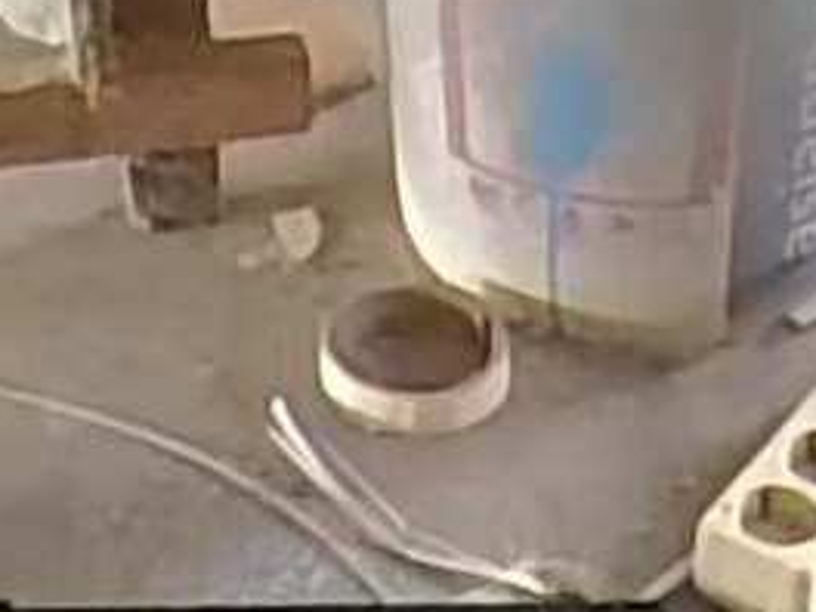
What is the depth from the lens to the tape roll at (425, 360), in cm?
110.0
